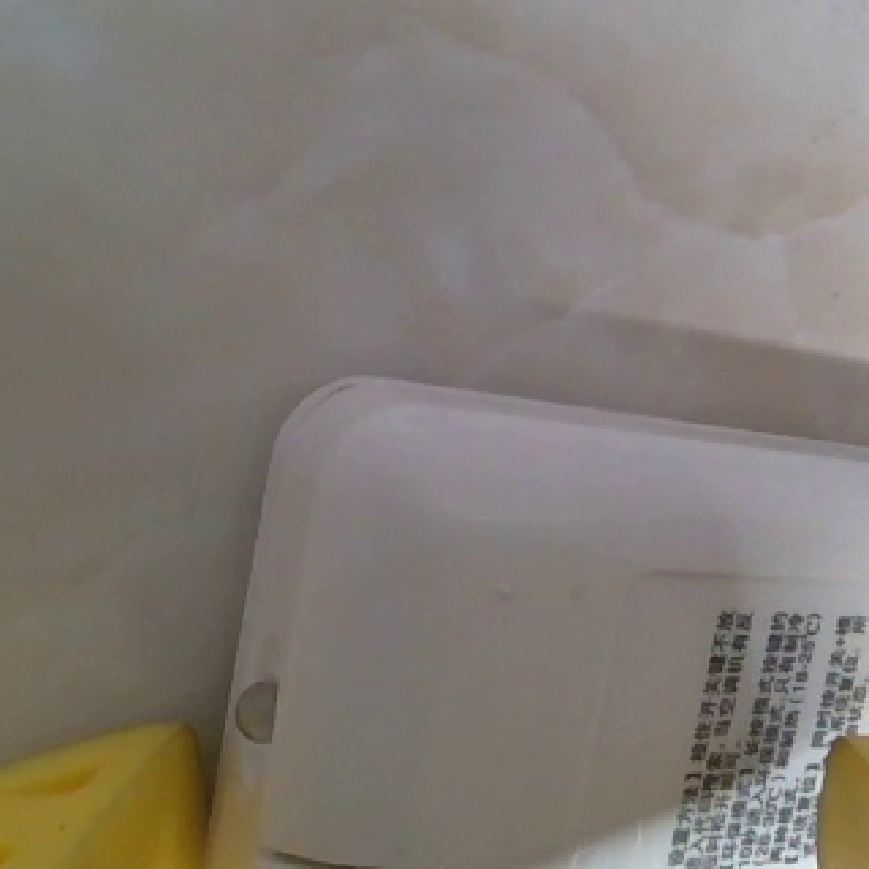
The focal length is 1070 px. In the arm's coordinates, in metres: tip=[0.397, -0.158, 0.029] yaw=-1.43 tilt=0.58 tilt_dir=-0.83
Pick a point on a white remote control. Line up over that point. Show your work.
White remote control: at (552, 685)
Where the gripper would land: (515, 784)
Offset right in the picture ≈ 0.001 m
Offset up in the picture ≈ 0.011 m
Picture right, in the arm's axes = (cos(yaw), sin(yaw)) = (cos(-1.43), sin(-1.43)) = (0.140, -0.990)
Picture up, in the arm's axes = (-sin(yaw), cos(yaw)) = (0.990, 0.140)
Move = offset right × picture right + offset up × picture up = 0.001 × (0.140, -0.990) + 0.011 × (0.990, 0.140) = (0.011, 0.001) m
Target = tip + move = (0.397, -0.158) + (0.011, 0.001) = (0.408, -0.157) m
Distance to move = √(0.011² + 0.001²) = 0.011 m
Lined up before the move (within 0.02 m)? 0.011 < 0.02, so yes
